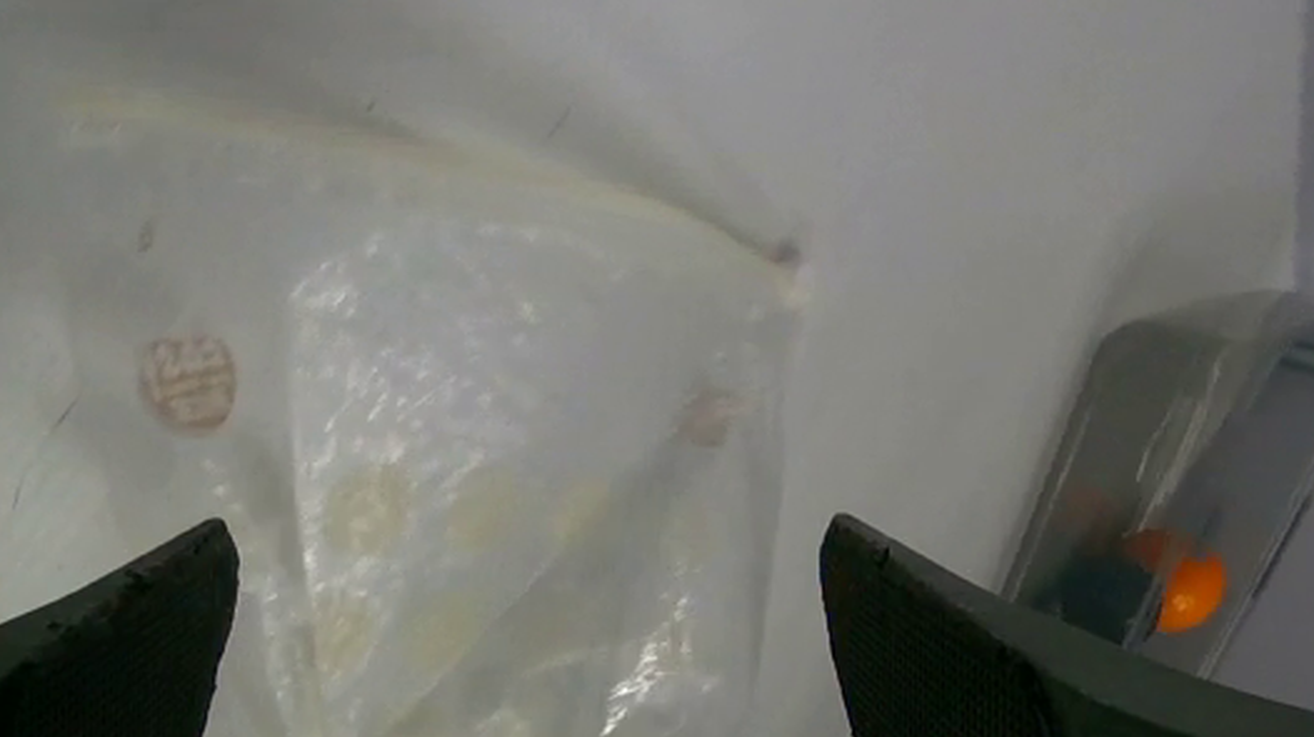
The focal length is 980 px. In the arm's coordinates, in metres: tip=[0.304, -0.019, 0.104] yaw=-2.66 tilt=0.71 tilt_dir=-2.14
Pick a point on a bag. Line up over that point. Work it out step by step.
Bag: pixel (503, 638)
Where the gripper would land: (259, 312)
Offset right in the picture: about 0.065 m
Offset up in the picture: about -0.140 m
Picture right, in the arm's axes = (cos(yaw), sin(yaw)) = (cos(-2.66), sin(-2.66)) = (-0.886, -0.463)
Picture up, in the arm's axes = (-sin(yaw), cos(yaw)) = (0.463, -0.886)
Move = offset right * picture right + offset up * picture up = 0.065 * (-0.886, -0.463) + (-0.140) * (0.463, -0.886) = (-0.122, 0.094) m
New position = tip + move = (0.304, -0.019) + (-0.122, 0.094) = (0.182, 0.075) m
Distance to move = sqrt((-0.122)^2 + 0.094^2) = 0.154 m
Already lined up (within 0.02 m)? 0.154 >= 0.02, so no
